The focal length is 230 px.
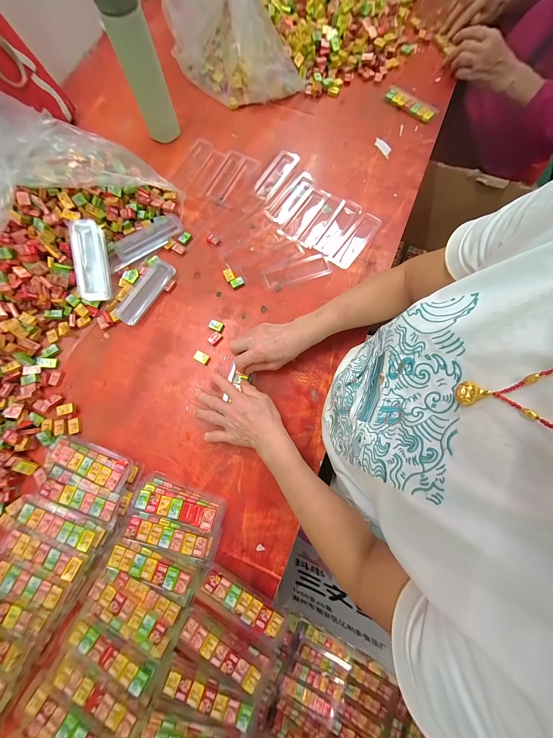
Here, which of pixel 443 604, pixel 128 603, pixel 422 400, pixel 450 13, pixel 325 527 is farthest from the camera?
pixel 450 13

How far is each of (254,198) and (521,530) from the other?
2.015 feet

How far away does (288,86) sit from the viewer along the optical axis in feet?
1.771

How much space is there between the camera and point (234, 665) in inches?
12.53

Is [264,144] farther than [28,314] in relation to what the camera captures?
Yes

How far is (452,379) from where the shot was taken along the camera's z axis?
200 millimetres

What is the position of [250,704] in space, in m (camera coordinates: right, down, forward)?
(-0.035, 0.451, 0.315)

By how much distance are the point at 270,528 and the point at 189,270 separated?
0.493 meters

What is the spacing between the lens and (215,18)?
0.557 m

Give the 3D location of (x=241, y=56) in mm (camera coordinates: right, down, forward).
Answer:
(-75, -674, 506)

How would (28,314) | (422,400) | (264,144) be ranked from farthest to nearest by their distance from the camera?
(264,144), (28,314), (422,400)

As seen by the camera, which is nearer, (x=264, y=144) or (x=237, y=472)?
(x=237, y=472)

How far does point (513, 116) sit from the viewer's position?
0.586 meters

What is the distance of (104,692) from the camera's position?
0.308 meters

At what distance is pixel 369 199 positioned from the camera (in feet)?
1.665

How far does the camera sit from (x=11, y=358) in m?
0.419

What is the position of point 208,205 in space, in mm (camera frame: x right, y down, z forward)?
(-147, -351, 504)

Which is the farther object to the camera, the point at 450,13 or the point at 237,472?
the point at 450,13

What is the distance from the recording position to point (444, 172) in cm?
64.3

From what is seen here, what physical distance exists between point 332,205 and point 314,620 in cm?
78.9

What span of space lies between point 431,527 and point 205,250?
1.758 ft

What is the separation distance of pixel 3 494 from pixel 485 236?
0.745 meters

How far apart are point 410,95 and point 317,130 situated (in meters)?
0.234
